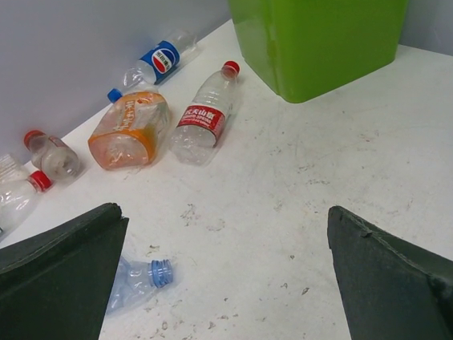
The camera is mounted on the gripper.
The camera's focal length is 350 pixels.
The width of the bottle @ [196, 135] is 0.06 m.
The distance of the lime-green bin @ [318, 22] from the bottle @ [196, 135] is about 0.25 m.
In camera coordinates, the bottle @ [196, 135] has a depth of 0.54 m.
